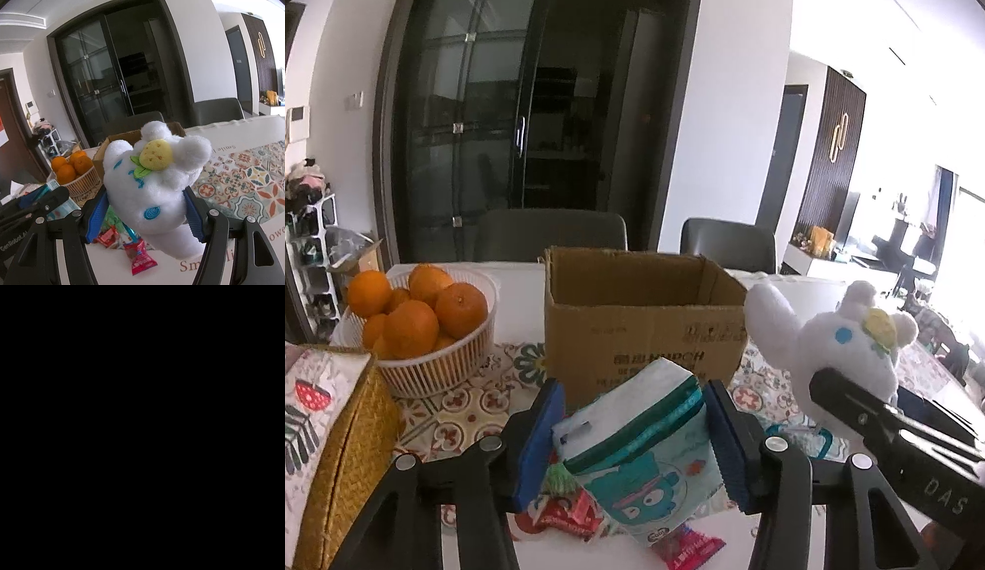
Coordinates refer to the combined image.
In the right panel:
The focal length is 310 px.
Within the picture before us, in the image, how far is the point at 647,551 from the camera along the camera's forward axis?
199 mm

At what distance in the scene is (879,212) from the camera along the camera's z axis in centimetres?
275.0

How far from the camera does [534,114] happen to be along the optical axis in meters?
2.152

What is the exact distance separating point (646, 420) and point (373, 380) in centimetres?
30.6

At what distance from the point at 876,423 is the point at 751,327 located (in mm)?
89

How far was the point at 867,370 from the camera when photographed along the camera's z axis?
118mm

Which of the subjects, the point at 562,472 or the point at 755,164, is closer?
the point at 562,472

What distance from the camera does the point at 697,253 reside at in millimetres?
853

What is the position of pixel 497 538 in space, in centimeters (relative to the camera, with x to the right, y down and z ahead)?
(-2.7, 4.9, 4.0)

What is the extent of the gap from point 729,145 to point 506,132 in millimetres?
1148

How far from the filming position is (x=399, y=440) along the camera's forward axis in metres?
0.238

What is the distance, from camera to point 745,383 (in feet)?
1.413

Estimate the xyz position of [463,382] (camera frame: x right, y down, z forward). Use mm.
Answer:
(-228, 125, 345)

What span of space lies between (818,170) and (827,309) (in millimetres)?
2481

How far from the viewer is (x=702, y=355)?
33.2cm

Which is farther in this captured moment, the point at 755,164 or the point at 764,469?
the point at 755,164

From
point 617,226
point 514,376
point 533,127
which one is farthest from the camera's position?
point 533,127
